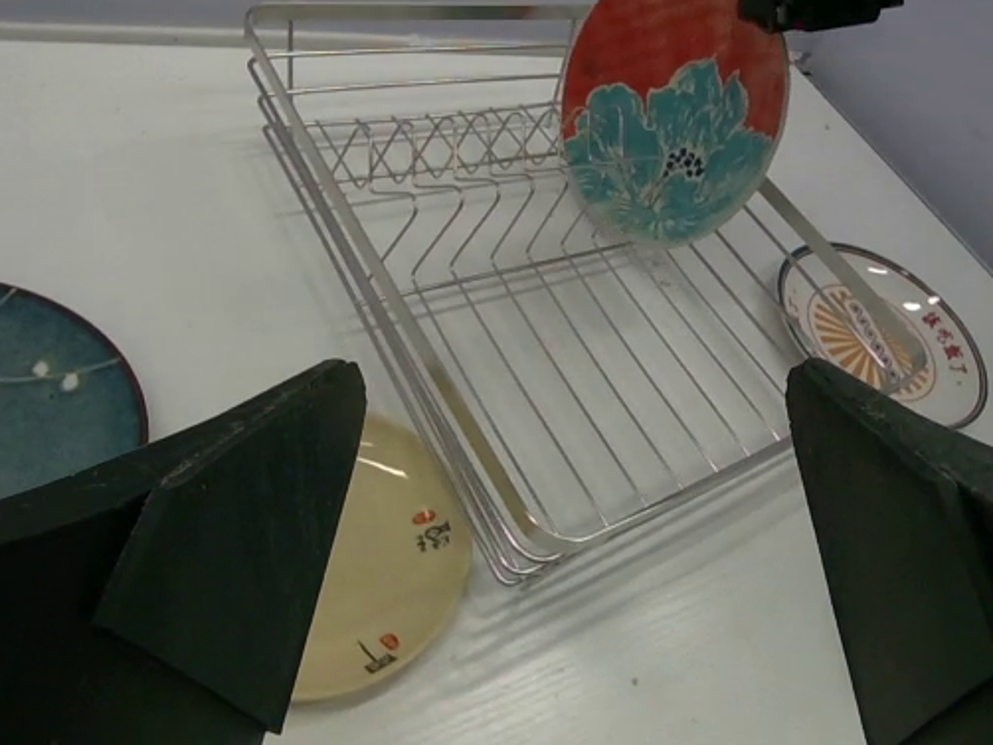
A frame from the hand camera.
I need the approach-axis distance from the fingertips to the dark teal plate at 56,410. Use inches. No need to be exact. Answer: 4 inches
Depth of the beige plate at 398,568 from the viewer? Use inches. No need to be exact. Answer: 16 inches
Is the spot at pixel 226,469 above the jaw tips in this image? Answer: No
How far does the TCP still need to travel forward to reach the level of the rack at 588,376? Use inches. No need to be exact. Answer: 8 inches
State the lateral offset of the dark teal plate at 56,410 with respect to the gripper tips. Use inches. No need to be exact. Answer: 10 inches to the left
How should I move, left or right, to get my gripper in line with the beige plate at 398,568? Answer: Left
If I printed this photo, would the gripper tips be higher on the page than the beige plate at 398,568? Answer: Yes
